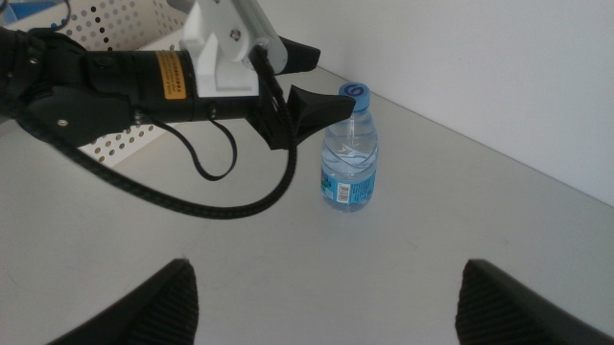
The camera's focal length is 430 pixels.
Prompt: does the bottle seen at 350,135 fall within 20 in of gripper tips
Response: Yes.

